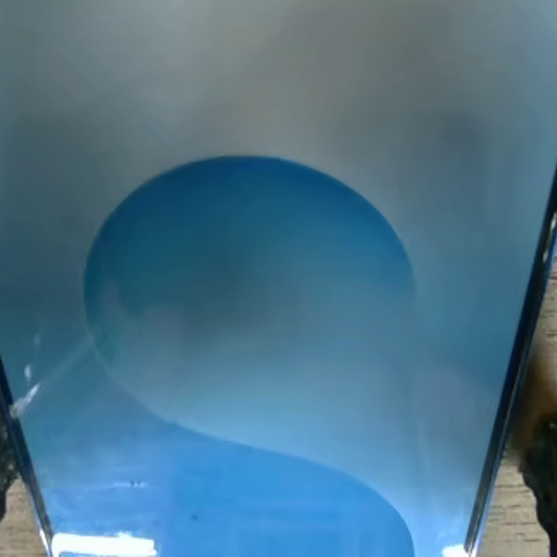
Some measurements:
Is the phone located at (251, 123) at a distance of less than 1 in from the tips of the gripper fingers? nope
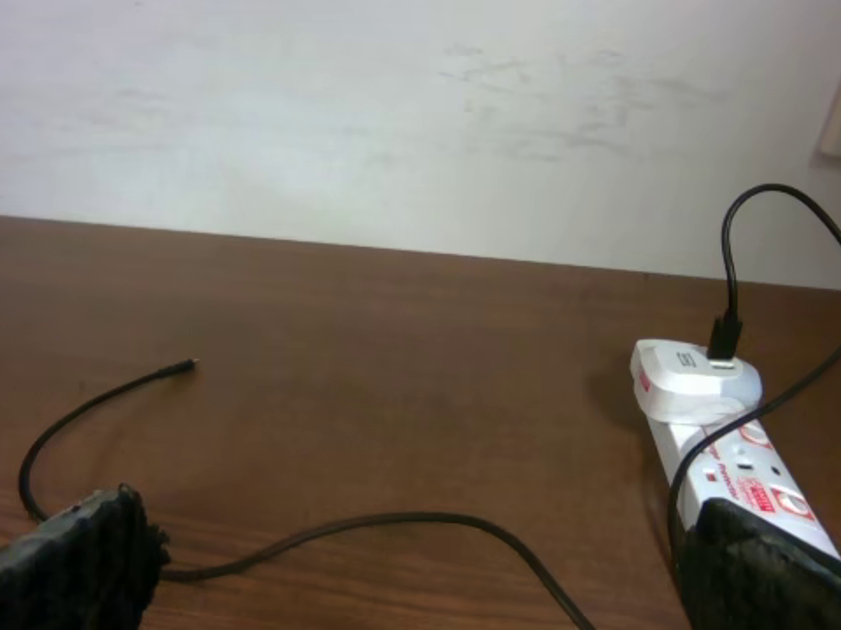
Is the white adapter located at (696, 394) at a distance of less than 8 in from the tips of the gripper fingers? nope
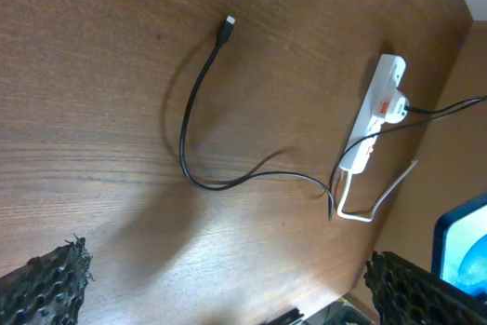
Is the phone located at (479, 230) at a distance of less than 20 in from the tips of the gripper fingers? yep
